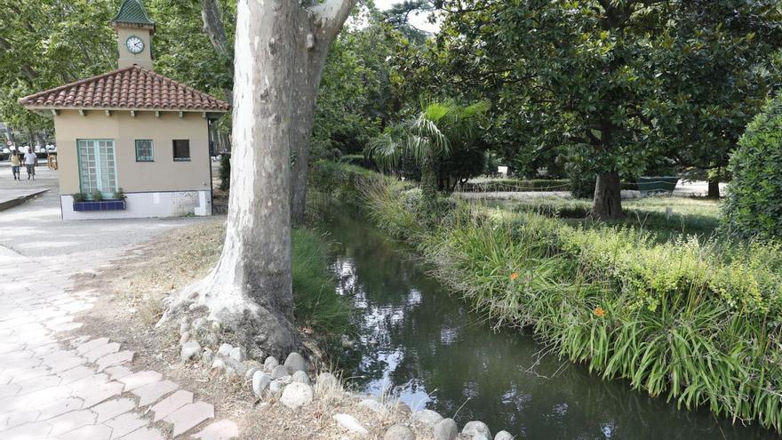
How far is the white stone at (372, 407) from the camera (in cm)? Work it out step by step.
Opposite edges: (361, 400), (386, 411)
Actual span ≈ 18.9 cm
Span in the image = √((386 − 361)² + (411 − 400)²) = 27 px
Focal length ≈ 500 px
Depth = focal length × actual span / span in the image = 500 × 18.9 / 27 = 350.0 cm
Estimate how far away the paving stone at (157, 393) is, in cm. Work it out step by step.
Opposite edges: (138, 403), (178, 385)
Actual span ≈ 32.0 cm
Span in the image = √((178 − 138)² + (403 − 385)²) = 44 px
Depth = focal length × actual span / span in the image = 500 × 32.0 / 44 = 363.6 cm
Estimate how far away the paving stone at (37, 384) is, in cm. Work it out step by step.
Opposite edges: (18, 391), (59, 380)
Actual span ≈ 32.8 cm
Span in the image = √((59 − 18)² + (391 − 380)²) = 42 px
Depth = focal length × actual span / span in the image = 500 × 32.8 / 42 = 390.5 cm
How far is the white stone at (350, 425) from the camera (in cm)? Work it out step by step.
Opposite edges: (335, 414), (366, 434)
Actual span ≈ 24.4 cm
Span in the image = √((366 − 335)² + (434 − 414)²) = 37 px
Depth = focal length × actual span / span in the image = 500 × 24.4 / 37 = 329.7 cm
